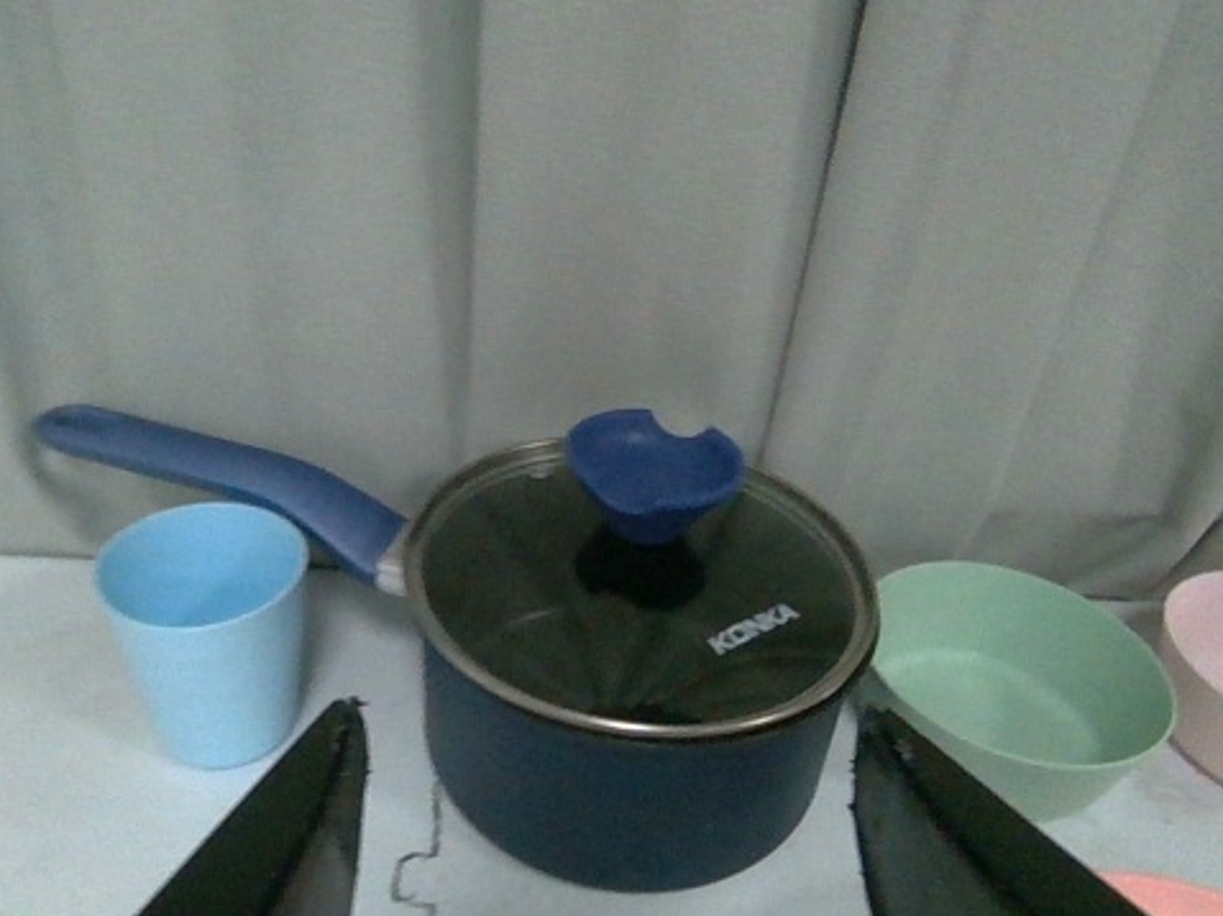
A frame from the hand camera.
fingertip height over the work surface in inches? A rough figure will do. The drop is 10 in.
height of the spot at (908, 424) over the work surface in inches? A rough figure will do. Its height is 4 in.
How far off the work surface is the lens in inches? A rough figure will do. The camera is at 13 in.
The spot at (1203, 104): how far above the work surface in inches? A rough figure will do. Its height is 9 in.
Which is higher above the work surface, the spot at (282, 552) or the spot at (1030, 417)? The spot at (1030, 417) is higher.
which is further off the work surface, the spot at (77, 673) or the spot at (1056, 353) The spot at (1056, 353) is higher.
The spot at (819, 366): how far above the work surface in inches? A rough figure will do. Its height is 5 in.
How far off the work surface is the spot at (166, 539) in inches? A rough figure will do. Its height is 3 in.
